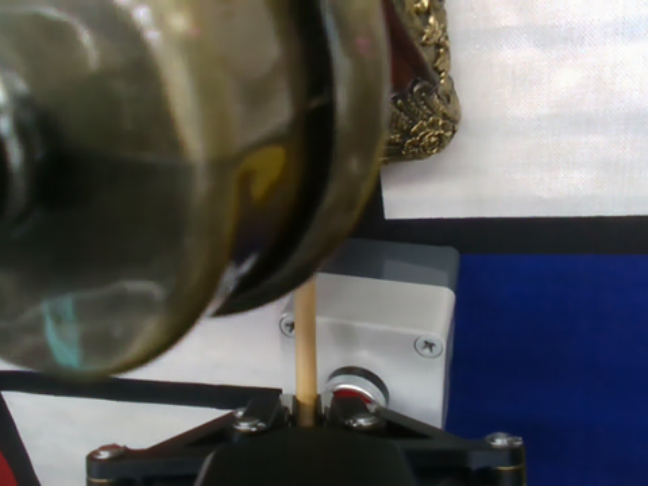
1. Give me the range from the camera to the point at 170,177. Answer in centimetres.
Depth: 4.4 cm.
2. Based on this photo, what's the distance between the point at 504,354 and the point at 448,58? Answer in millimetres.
168 mm
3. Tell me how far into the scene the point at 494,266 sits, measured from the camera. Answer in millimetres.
I'd say 318 mm.
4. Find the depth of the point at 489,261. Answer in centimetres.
The camera is 31.8 cm from the point at 489,261.
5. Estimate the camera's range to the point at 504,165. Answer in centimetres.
The camera is 29.3 cm from the point at 504,165.
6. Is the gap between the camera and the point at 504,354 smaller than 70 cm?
Yes.
